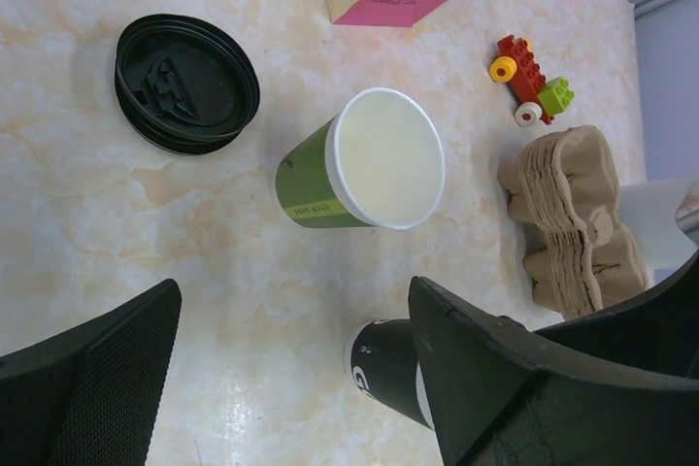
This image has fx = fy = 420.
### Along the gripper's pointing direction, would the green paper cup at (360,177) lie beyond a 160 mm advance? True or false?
false

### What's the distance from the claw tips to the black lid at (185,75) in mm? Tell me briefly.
196 mm in a straight line.

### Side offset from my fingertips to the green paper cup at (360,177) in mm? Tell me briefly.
Close to 40 mm right.

